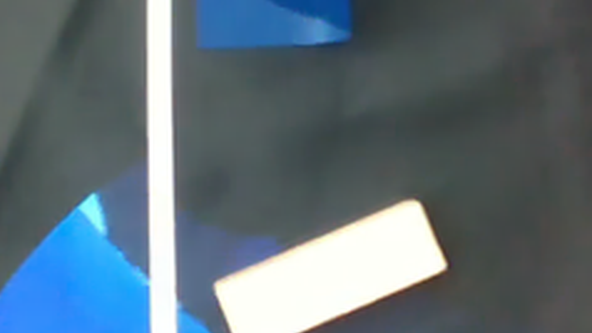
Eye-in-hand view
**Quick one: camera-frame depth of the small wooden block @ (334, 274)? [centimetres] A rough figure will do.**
38 centimetres

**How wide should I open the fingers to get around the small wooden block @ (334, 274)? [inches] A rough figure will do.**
1 inch

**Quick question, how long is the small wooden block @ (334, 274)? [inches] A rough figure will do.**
3 inches

